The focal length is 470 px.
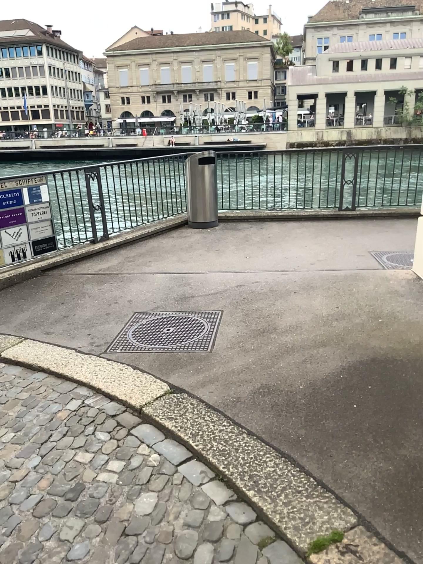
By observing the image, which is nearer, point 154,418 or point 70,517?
point 70,517

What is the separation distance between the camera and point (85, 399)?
9.57 feet

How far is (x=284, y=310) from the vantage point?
3.94m

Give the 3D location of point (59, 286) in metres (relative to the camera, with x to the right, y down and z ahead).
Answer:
(-1.59, 0.11, 4.91)

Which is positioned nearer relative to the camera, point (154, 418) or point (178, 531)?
point (178, 531)

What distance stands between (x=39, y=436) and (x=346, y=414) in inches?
65.8

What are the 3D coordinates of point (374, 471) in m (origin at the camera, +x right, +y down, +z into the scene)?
(0.74, 0.88, 2.11)

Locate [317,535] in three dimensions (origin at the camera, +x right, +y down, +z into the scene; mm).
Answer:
(412, 1003, 1806)

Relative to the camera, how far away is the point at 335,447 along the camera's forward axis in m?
2.28

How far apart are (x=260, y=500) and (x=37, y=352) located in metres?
2.22

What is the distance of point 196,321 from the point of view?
152 inches

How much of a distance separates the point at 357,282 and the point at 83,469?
3.10 meters

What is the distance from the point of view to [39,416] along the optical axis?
275 cm

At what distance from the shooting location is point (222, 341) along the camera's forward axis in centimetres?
349

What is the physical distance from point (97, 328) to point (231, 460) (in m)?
1.96

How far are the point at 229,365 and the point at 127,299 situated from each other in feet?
5.33

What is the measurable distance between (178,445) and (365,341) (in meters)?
1.58

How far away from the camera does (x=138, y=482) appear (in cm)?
219

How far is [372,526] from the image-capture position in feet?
5.99

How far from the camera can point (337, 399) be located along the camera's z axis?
8.73ft
